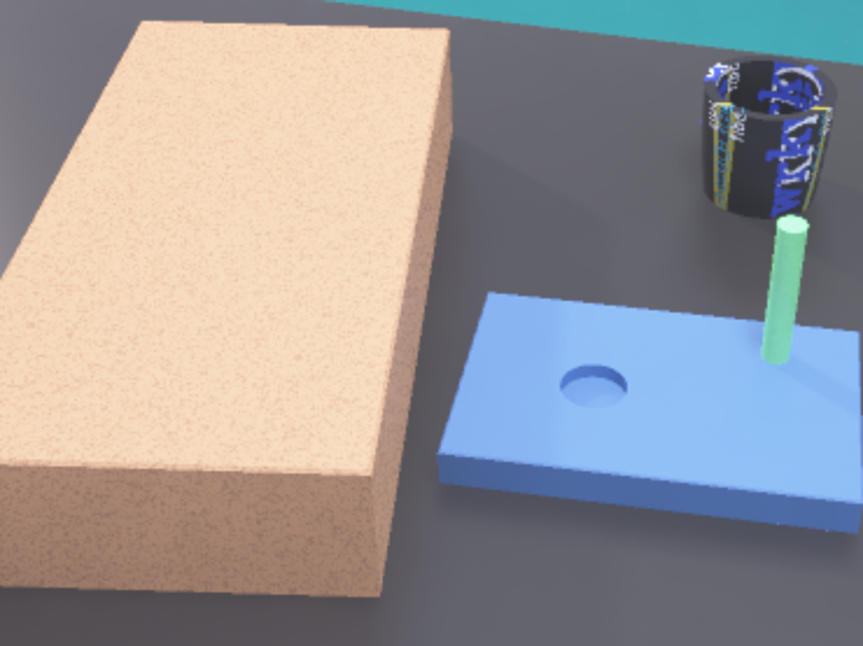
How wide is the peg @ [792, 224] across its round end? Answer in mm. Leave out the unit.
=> 7
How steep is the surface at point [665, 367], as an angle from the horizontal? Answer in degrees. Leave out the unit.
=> 0
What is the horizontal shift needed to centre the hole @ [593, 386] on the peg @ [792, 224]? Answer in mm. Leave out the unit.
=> 48
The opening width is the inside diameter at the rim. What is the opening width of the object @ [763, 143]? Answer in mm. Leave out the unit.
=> 32
